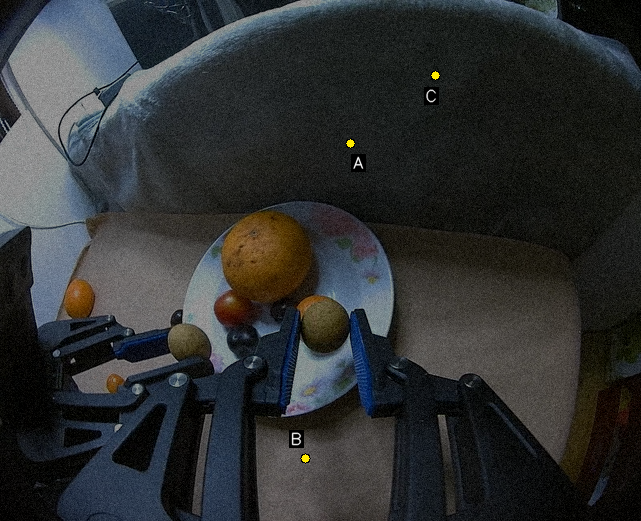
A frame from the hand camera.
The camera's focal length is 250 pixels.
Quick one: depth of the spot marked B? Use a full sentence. The distance between the camera and the spot marked B comes out to 13.8 cm.
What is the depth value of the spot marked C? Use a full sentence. The z-distance from the camera to the spot marked C is 8.8 cm.
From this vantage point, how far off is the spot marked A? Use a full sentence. The estimated depth of the spot marked A from the camera is 14.7 cm.
